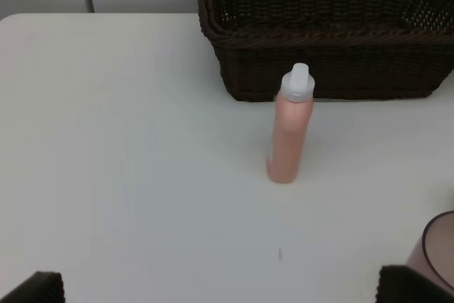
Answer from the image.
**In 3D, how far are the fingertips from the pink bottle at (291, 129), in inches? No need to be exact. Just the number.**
12

